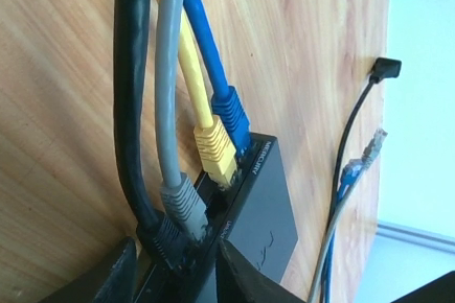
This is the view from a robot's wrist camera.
Does the black plug at (386, 69) appear on the left or right relative to the tool tip? Tell me briefly. Answer: Right.
How far must the end effector move forward until its tips are level with the black plug at (386, 69)? Round it. Tell me briefly. Answer: Around 31 cm to go.
